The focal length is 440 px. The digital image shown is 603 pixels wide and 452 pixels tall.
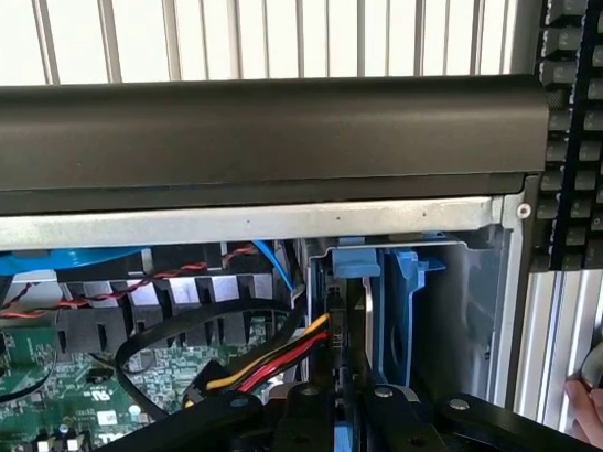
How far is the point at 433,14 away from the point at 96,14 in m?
0.222

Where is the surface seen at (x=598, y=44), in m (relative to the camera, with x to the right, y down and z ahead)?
(0.183, -0.112, 0.268)

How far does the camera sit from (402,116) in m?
0.133

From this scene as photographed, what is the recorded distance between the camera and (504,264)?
0.501 ft

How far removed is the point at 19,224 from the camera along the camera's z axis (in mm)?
133

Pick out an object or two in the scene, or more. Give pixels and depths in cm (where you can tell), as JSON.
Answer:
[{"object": "cables", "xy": [273, 365]}, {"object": "blue cage", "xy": [392, 303], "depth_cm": 20.5}]

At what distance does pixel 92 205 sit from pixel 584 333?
1.263 feet

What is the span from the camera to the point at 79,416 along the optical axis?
0.318 meters

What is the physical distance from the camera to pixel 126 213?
135mm

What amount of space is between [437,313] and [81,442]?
274 millimetres

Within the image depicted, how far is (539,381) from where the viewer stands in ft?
1.188

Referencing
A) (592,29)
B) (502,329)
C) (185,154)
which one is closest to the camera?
(185,154)

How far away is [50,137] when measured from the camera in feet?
0.419

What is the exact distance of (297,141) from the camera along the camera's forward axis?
0.132 metres

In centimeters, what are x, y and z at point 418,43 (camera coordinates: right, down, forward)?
(8.0, -12.4, 29.7)

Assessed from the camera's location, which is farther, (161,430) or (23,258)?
(23,258)

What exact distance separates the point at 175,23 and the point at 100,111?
189mm

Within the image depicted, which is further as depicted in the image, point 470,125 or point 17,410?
point 17,410
